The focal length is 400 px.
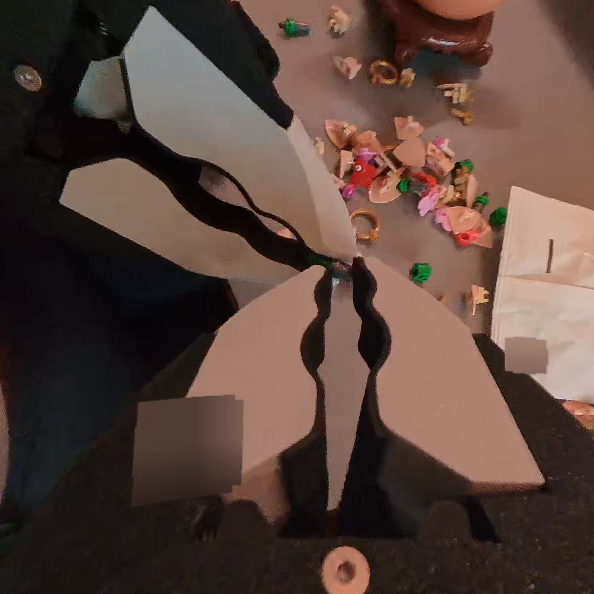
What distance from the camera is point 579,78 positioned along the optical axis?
0.270 meters

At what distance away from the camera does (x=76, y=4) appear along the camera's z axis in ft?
0.323

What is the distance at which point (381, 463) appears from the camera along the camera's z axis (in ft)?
0.226

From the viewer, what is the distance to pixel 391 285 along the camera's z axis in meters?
0.108

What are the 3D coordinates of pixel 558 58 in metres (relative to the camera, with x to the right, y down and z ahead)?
(0.199, -0.180, 0.275)

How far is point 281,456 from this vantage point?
0.222ft

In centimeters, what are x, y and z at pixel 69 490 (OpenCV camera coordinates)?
(-3.4, 3.0, 6.7)

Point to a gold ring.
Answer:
(365,224)

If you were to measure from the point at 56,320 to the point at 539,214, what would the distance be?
11.60 inches

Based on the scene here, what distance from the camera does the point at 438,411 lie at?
0.072 m

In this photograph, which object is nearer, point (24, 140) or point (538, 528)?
point (538, 528)

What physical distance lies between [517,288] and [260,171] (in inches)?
5.93

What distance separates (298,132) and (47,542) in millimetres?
104

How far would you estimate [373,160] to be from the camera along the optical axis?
0.732 ft

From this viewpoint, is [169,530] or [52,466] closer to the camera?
[169,530]

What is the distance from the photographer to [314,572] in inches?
1.95

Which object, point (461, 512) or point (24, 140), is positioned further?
point (24, 140)
